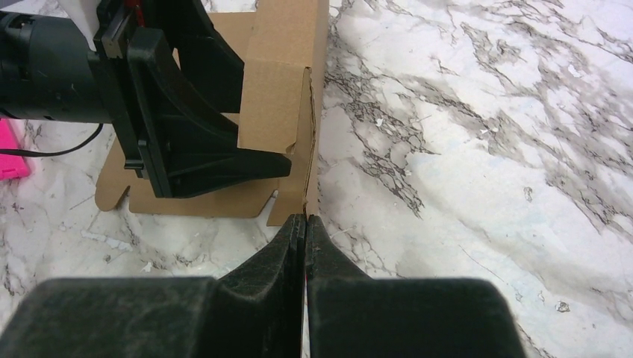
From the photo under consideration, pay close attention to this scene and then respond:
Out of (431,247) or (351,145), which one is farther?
(351,145)

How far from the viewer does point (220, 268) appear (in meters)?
0.24

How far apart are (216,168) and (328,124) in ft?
0.39

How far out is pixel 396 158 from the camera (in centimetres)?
26.5

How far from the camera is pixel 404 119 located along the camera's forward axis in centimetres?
28.3

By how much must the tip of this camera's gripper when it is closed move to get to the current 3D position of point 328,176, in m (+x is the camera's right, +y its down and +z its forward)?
(0.014, -0.023, 0.116)

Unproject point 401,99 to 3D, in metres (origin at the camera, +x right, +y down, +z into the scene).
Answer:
(0.076, -0.074, 0.293)

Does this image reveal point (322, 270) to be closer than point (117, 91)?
Yes

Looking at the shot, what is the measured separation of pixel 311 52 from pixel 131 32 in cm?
8.9

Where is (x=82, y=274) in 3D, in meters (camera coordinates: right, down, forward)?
(-0.186, 0.073, 0.252)

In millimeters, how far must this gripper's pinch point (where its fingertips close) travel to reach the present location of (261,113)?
53

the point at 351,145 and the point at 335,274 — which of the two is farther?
the point at 351,145

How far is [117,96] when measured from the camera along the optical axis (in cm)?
15.9

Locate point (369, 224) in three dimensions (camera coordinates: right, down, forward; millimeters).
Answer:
(38, 32, 242)

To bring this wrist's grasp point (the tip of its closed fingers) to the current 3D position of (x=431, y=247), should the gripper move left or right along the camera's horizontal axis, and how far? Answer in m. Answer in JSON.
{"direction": "right", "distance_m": 0.085}

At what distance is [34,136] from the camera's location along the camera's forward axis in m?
0.33

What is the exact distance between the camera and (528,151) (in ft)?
0.83

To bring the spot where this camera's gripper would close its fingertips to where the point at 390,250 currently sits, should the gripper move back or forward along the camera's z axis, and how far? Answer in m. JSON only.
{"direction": "forward", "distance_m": 0.082}

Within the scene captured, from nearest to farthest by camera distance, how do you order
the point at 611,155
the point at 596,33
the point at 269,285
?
the point at 269,285 → the point at 611,155 → the point at 596,33

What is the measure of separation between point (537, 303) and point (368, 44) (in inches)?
10.57

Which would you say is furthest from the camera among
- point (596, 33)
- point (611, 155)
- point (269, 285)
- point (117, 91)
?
point (596, 33)

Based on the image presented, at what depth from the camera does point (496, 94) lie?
0.28 meters

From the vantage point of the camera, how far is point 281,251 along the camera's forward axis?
9.7cm

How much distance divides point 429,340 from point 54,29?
8.58 inches

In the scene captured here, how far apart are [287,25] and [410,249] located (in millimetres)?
167

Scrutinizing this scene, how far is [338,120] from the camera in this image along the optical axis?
11.43 inches

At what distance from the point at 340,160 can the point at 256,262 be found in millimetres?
189
